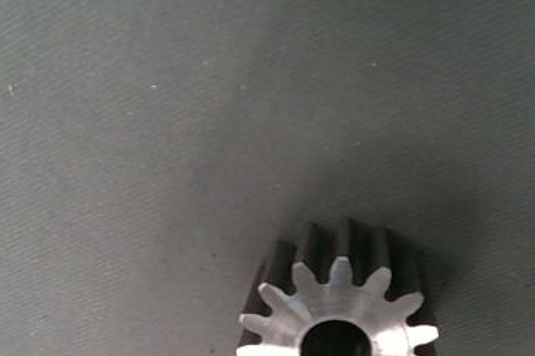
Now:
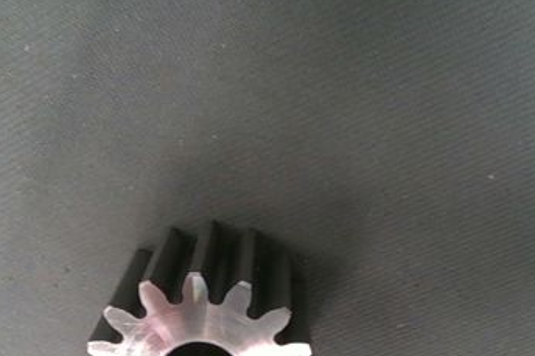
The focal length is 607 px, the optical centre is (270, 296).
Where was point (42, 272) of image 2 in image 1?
[192, 257]
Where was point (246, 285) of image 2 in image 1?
[386, 270]
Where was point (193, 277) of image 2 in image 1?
[341, 260]
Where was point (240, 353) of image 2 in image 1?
[373, 332]
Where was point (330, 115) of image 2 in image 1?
[462, 128]
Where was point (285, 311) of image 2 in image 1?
[418, 296]
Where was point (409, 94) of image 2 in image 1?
out of view
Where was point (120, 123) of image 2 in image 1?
[276, 129]
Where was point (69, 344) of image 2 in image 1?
[206, 322]
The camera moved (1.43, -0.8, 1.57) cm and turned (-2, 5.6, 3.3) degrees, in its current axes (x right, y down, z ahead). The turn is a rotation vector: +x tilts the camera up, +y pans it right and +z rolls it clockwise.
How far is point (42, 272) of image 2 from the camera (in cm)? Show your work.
Match in image 1: (192, 257)
Lens distortion: small
Without the rotation = (192, 257) rotated by (2, -5.6, -3.3) degrees = (128, 241)
Parallax in x = 128 - 42 = 86 px
Pixels from centre = 128 - 270 = -142 px
Depth = (focal length * move right - pixels from centre * move ahead) / parallax = (607 * 1.43 - (-142) * 1.57) / 86 = (868.01 - (-222.94)) / 86 = 1090.95 / 86 = 12.7 cm
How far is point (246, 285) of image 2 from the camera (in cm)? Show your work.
Match in image 1: (386, 270)
Lens distortion: small
Without the rotation = (386, 270) rotated by (2, -5.6, -3.3) degrees = (323, 244)
Parallax in x = 323 - 246 = 77 px
Pixels from centre = 323 - 270 = 53 px
Depth = (focal length * move right - pixels from centre * move ahead) / parallax = (607 * 1.43 - 53 * 1.57) / 77 = (868.01 - 83.21) / 77 = 784.8 / 77 = 10.2 cm
